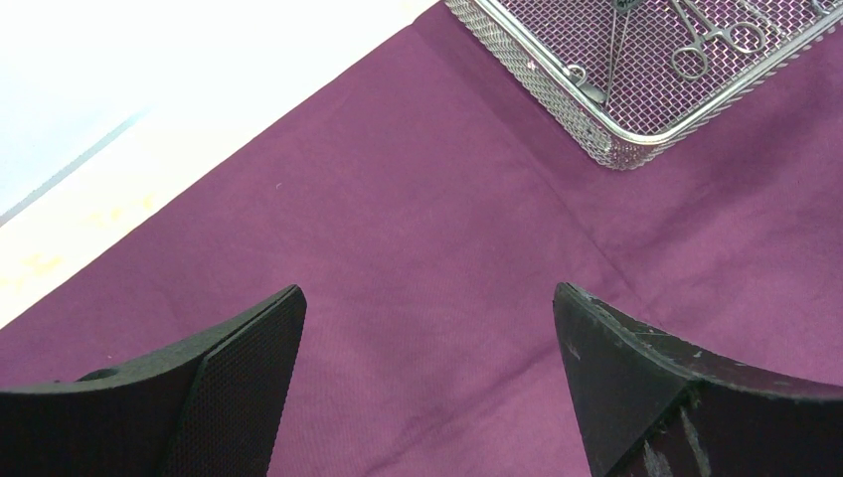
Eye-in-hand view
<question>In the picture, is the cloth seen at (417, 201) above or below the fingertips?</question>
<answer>above</answer>
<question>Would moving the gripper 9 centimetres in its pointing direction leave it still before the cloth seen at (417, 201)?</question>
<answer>yes</answer>
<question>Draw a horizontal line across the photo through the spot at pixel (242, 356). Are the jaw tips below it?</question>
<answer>no</answer>
